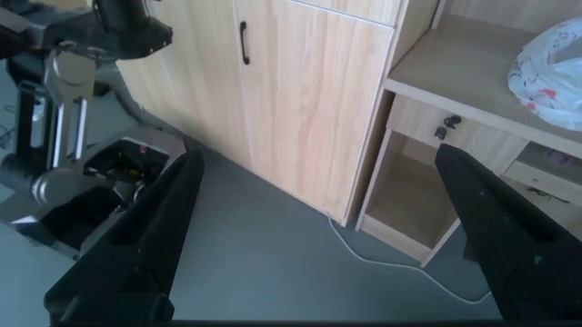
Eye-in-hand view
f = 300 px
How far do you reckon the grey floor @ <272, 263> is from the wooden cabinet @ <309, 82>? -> about 59.9 centimetres
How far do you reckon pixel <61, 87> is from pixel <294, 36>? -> about 52.4 centimetres
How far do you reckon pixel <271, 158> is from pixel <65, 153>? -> about 57.6 centimetres
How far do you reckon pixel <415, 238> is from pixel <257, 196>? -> about 57.2 centimetres
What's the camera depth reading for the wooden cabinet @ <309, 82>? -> about 74.7 centimetres
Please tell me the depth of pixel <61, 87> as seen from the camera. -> about 64.0 centimetres
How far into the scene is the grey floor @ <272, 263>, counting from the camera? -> about 99.4 centimetres
